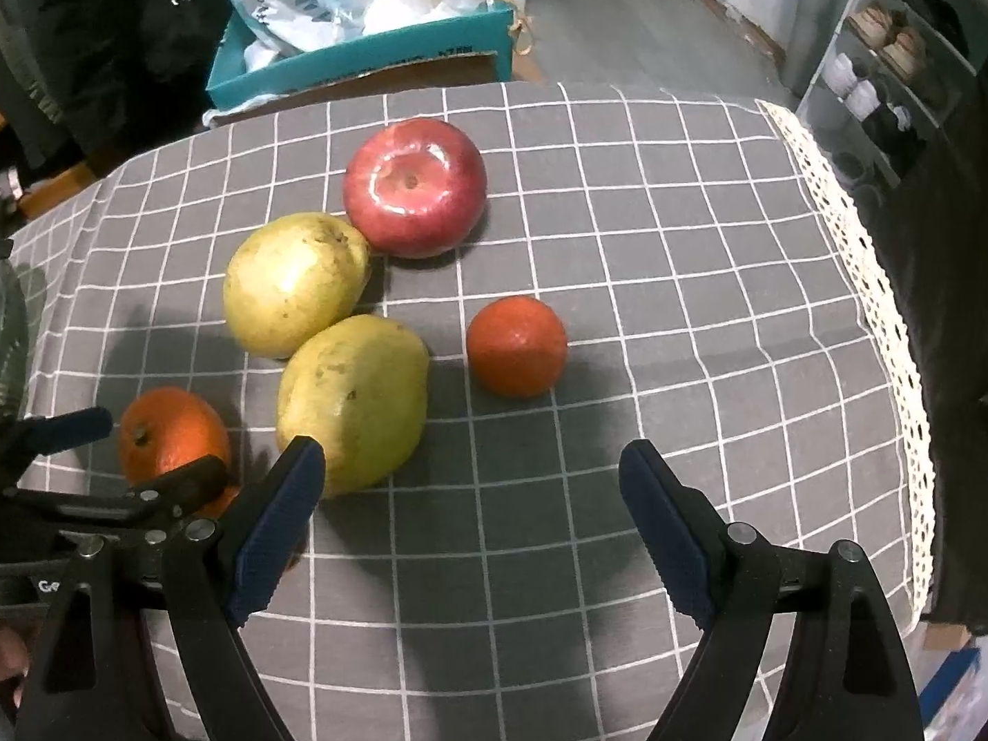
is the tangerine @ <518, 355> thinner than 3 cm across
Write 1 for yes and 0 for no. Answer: 0
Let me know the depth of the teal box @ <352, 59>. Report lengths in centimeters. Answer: 37.4 cm
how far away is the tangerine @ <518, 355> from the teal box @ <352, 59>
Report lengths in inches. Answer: 15.3 in
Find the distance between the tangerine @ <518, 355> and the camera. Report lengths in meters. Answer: 0.176 m
